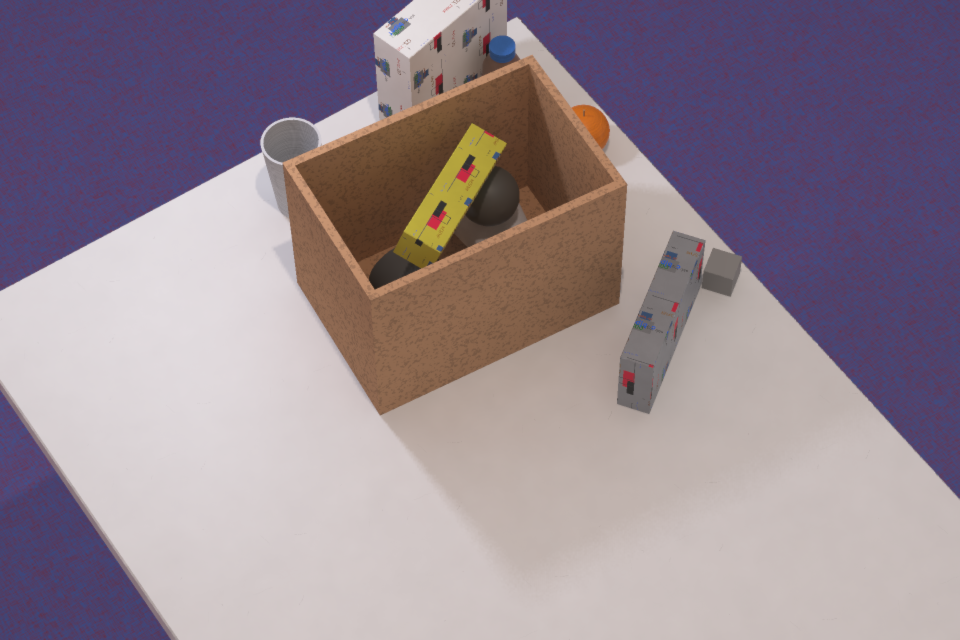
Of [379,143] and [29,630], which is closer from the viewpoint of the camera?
[379,143]

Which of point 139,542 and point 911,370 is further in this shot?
point 911,370

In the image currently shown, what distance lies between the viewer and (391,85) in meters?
2.77

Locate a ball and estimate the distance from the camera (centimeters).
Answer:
(495, 199), 264.8 centimeters

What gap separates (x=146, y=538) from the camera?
2579 millimetres

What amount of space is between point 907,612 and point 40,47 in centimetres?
205.5

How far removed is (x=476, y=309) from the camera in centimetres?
259.5

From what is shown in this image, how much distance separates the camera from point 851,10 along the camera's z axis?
4077 millimetres

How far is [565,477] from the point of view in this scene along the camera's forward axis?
2616 mm

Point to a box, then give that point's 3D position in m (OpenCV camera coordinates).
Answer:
(450, 197), at (-0.031, -0.127, 2.565)

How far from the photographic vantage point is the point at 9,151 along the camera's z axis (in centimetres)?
392.8

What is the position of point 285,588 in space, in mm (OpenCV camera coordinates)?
(-201, 277, 2545)

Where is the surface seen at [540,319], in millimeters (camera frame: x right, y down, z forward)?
(66, -1, 2679)

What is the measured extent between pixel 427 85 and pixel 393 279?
0.24 metres

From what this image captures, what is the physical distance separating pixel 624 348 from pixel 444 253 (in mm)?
284

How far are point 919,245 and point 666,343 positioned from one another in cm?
129.0

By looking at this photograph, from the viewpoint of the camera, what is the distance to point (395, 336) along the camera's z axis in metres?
2.55

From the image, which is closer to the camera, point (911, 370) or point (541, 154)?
point (541, 154)

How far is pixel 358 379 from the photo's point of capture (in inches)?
105.60
